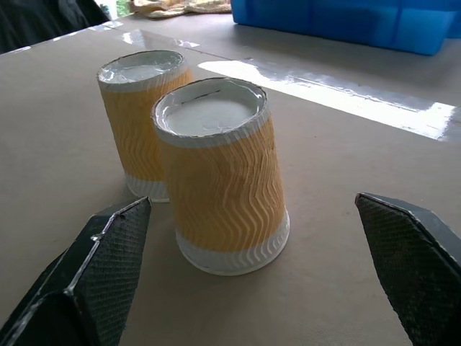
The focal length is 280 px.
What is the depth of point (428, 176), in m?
0.189
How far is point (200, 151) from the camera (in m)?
0.118
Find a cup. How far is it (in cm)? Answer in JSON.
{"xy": [213, 122], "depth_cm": 12.6}
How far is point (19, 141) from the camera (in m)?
0.291
